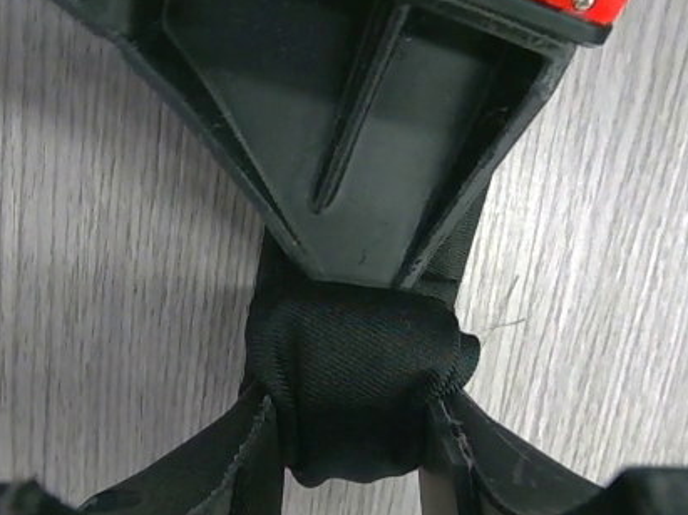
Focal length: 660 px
Operator: I'd like to know the distance between the surface at (181, 107) and the surface at (626, 137). Tell me briefly.
Robot: Roughly 11.0 cm in a straight line.
Operator: I'd like to know the distance between the surface at (623, 408) and the surface at (449, 273). Tell me briefly.
Robot: Roughly 6.5 cm in a straight line.
Operator: I'd like to know the distance between the surface at (447, 360) and the surface at (277, 326). Tell me briefly.
Robot: Roughly 3.2 cm in a straight line.
Operator: In this picture, how far from the camera is the surface at (447, 360)? Tell me briefly.
Robot: Approximately 12.0 cm.
